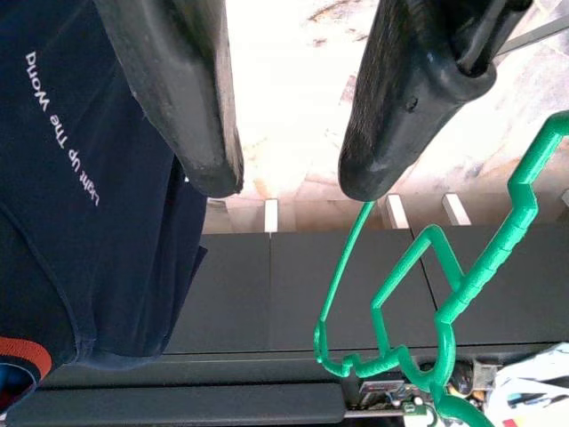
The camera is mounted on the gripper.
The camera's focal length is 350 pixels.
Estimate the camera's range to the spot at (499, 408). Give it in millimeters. 860 mm or so.
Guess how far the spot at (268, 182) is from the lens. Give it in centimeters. It's 113.2 cm away.
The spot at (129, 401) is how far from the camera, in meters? Roughly 0.861 m from the viewpoint.
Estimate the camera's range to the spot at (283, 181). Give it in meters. That's 1.131 m.
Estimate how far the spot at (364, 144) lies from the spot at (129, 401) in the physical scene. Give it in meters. Straight line: 0.995 m.
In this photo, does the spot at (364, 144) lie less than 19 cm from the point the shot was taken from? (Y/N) Y
